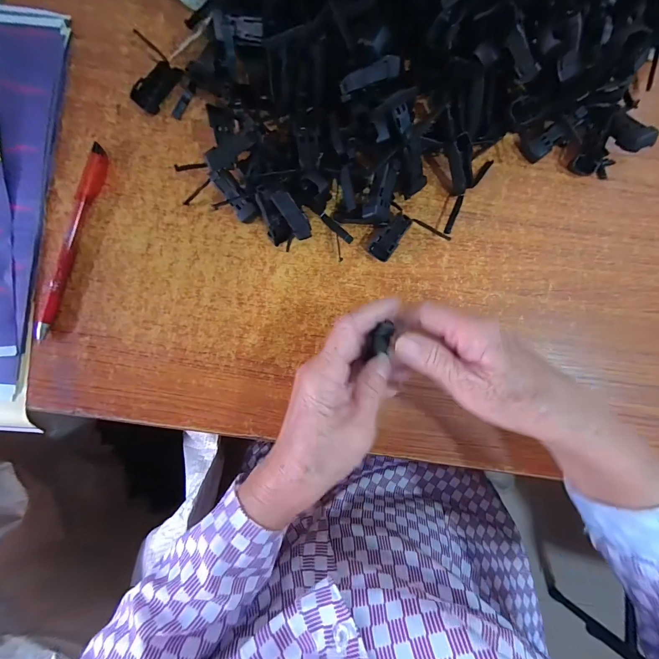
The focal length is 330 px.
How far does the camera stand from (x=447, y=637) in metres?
0.182

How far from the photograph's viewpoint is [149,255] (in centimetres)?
29.1

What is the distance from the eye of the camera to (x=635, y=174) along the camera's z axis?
0.301 metres

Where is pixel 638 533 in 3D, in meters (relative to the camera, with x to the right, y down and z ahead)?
(0.185, 0.122, 0.196)

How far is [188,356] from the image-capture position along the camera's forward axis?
11.42 inches

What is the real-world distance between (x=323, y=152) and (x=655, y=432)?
38.2 cm

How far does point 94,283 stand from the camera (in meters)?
0.288

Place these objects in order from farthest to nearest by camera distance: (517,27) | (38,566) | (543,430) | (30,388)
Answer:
(38,566), (30,388), (517,27), (543,430)

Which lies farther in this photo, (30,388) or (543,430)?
(30,388)

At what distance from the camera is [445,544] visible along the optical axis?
11.80 inches

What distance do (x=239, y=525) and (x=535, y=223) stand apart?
0.347 meters

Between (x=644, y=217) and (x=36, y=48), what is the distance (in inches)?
22.56

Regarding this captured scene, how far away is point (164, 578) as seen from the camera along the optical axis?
0.223 metres

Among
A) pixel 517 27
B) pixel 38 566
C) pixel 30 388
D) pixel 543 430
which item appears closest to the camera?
pixel 543 430

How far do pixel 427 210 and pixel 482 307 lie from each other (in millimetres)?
102

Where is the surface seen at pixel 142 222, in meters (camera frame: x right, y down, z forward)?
(-0.166, -0.096, 0.291)

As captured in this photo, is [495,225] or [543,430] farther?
[495,225]

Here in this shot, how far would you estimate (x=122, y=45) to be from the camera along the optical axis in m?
0.296

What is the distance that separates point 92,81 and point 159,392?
0.288 m

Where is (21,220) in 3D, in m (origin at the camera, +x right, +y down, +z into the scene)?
(-0.269, -0.095, 0.285)

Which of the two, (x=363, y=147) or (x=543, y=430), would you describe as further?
(x=363, y=147)

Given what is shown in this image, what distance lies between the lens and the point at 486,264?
300mm

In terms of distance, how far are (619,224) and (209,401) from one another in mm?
409
